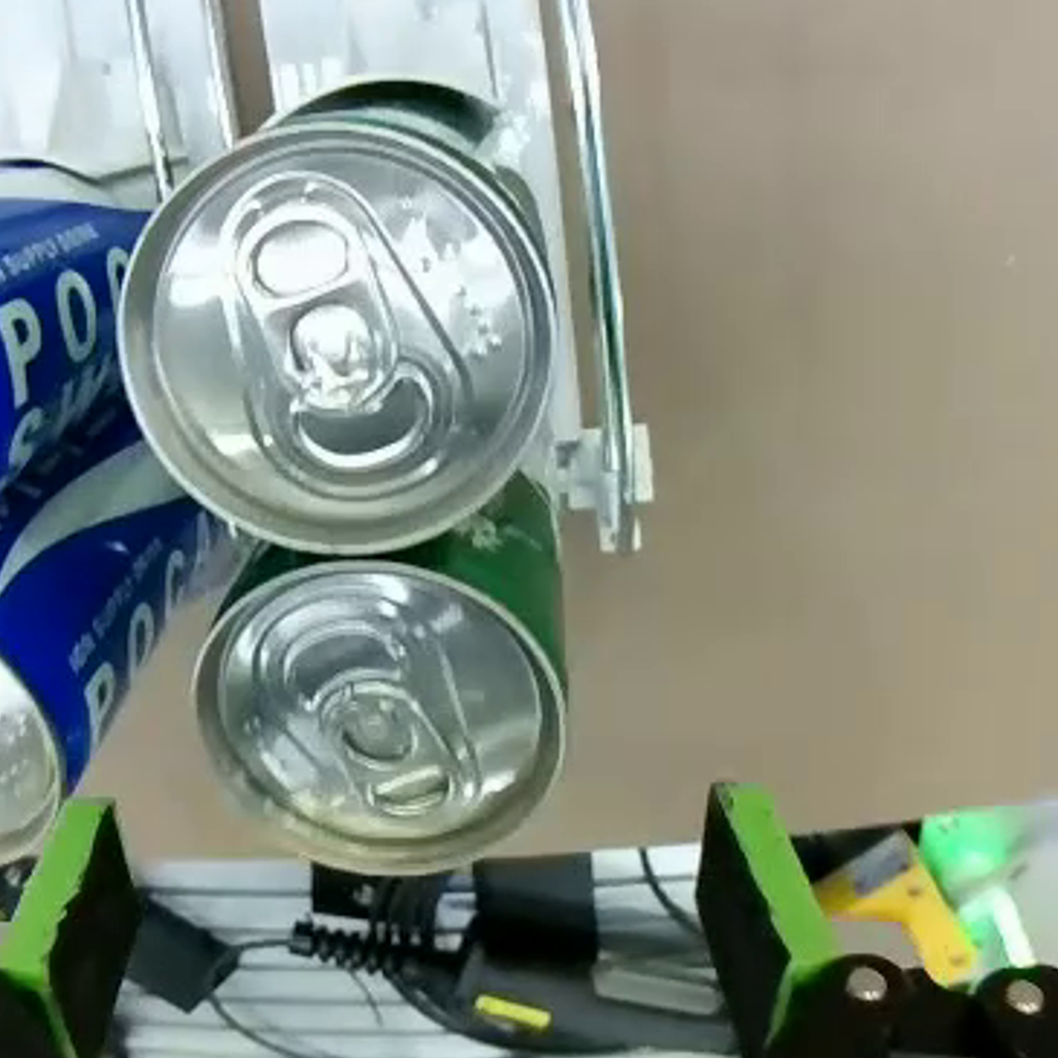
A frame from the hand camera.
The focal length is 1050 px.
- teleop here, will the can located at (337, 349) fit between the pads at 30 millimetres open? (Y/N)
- N
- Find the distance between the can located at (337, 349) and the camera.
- approx. 116 millimetres
